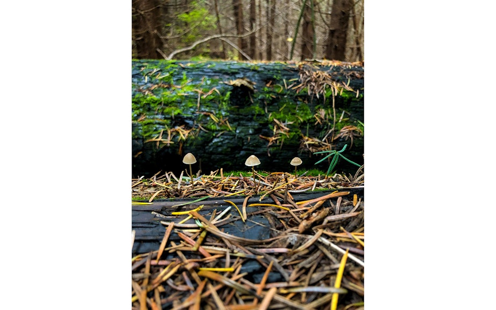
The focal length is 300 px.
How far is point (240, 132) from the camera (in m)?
0.24
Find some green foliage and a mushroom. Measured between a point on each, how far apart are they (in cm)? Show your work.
Green foliage: at (334, 158), depth ≈ 23.4 cm
Mushroom: at (189, 162), depth ≈ 22.6 cm
Gap across the image ≈ 11.1 cm
Depth gap = 23.4 - 22.6 = 0.8 cm
Distance = √(gap across the image² + depth gap²) = √(11.1² + 0.8²) = 11.1 cm
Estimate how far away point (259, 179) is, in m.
0.23
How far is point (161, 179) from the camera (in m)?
0.23
